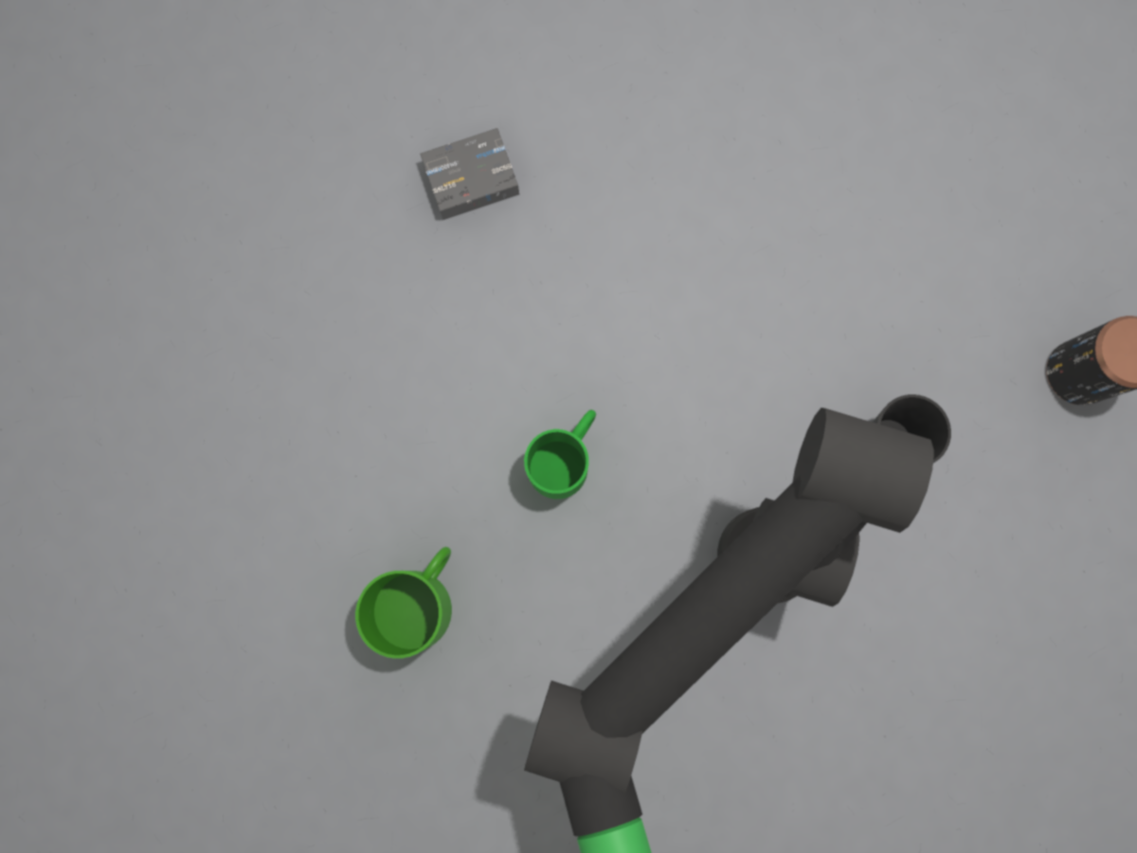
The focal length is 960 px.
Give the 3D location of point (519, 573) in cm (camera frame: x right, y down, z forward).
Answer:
(-5.3, 15.9, 103.7)

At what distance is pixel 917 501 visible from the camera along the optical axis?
0.718m

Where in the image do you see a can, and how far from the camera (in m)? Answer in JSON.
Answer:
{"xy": [1096, 363], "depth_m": 0.965}

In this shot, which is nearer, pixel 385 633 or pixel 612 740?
pixel 612 740

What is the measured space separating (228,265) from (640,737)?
69.2 centimetres

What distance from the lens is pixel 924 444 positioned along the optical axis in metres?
0.732

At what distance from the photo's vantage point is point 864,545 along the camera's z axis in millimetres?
1040

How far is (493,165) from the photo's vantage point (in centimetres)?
107.7

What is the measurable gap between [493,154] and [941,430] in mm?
567

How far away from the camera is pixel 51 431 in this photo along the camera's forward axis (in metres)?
1.062

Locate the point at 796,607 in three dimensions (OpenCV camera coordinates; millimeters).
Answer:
(244, 193, 1031)

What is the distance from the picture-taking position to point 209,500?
1050 mm

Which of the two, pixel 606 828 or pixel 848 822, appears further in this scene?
pixel 848 822

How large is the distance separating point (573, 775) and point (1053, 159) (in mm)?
871

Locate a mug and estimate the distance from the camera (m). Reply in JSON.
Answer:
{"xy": [559, 460], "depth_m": 1.051}

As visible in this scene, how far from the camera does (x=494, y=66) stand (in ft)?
3.692

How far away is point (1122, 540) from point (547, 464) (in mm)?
628

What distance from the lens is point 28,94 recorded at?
1122 mm
